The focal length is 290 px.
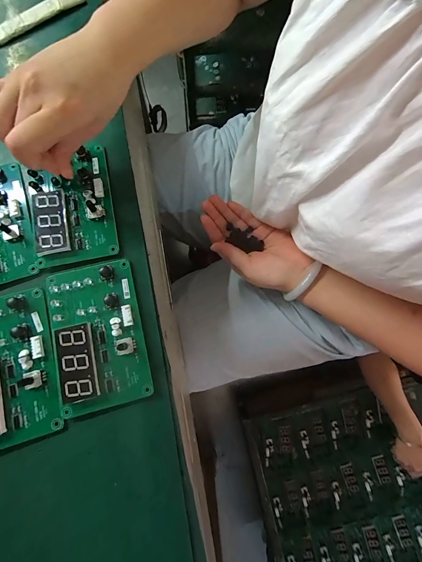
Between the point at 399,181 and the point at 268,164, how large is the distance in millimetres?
116

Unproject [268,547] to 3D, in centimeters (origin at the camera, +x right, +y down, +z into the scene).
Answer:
(14.1, 65.2, 79.5)

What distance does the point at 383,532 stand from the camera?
78.7 cm

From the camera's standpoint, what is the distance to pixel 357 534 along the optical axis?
787 millimetres

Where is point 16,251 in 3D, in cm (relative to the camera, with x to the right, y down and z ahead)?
(-18.2, -3.0, 26.1)

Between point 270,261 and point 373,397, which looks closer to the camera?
point 270,261

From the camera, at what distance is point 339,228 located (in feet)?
0.77

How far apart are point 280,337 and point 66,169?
325mm

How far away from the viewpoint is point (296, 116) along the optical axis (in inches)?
8.83

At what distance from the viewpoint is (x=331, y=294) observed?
339 millimetres

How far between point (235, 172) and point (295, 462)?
749 millimetres

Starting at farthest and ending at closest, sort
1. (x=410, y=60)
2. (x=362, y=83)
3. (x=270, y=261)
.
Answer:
1. (x=270, y=261)
2. (x=362, y=83)
3. (x=410, y=60)

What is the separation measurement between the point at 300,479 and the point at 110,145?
88.0 centimetres

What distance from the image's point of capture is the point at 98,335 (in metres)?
0.25

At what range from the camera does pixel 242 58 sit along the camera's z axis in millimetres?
678

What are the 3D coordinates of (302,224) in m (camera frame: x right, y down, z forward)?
(0.090, -0.058, 0.287)

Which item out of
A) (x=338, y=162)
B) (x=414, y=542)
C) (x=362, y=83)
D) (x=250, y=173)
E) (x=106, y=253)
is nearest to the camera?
(x=362, y=83)

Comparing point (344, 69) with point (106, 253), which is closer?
point (344, 69)

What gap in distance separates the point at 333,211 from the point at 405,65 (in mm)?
102

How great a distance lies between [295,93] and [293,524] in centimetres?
94.7

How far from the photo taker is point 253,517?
96.8cm

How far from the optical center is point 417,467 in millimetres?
746

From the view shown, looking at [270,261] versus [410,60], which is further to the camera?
[270,261]
